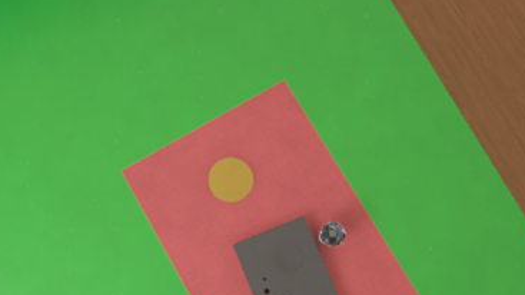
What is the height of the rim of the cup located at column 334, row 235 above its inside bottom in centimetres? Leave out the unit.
4.3

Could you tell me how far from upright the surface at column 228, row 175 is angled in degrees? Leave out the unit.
90

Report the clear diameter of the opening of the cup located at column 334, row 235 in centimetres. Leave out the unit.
4.3

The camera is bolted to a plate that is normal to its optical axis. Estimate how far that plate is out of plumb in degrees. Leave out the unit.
77

